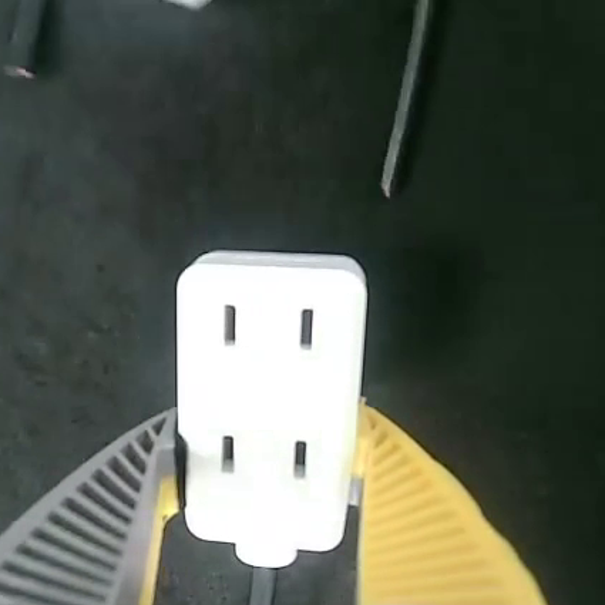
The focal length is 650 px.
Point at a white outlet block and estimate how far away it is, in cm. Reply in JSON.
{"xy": [271, 323], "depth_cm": 10.5}
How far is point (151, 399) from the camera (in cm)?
14.4
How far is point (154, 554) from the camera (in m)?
0.099
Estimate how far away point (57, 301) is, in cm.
14.1
